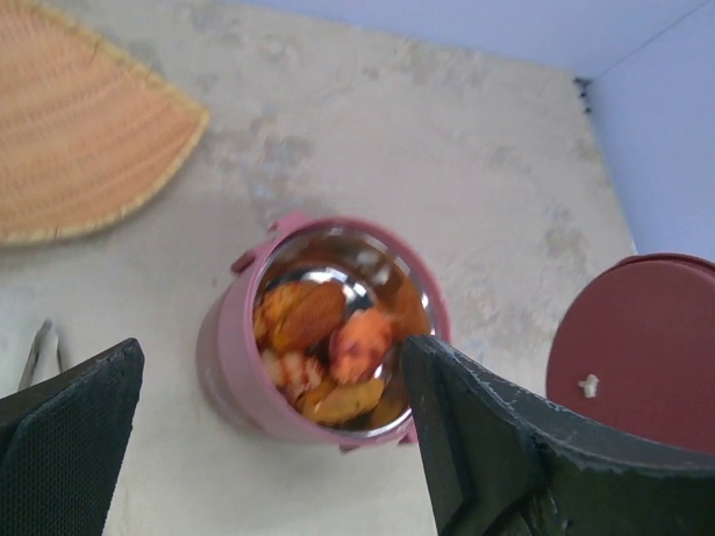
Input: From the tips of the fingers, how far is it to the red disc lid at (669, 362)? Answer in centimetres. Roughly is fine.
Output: 22 cm
